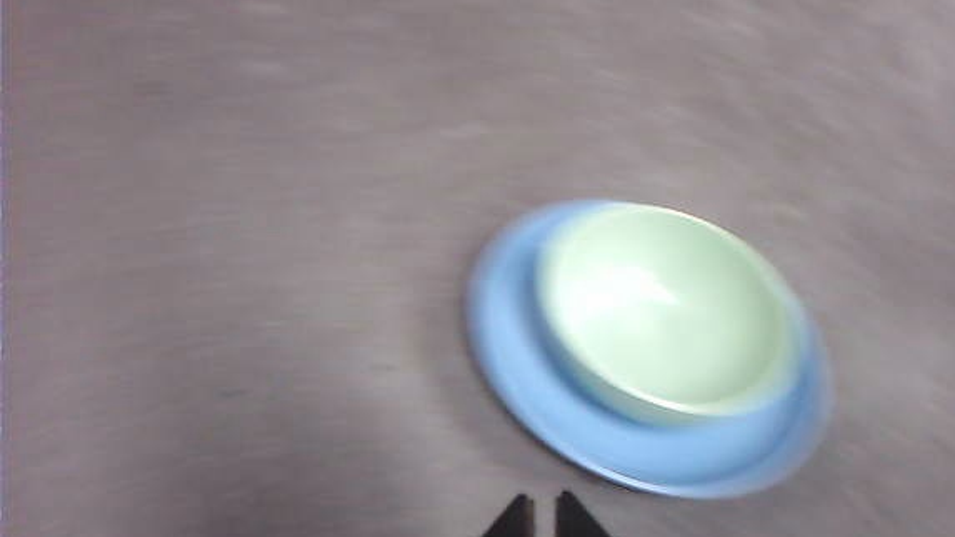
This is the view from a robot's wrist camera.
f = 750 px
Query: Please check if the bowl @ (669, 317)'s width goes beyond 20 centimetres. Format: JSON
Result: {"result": false}
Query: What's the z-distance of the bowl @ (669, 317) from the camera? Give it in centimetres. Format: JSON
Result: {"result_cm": 46.1}
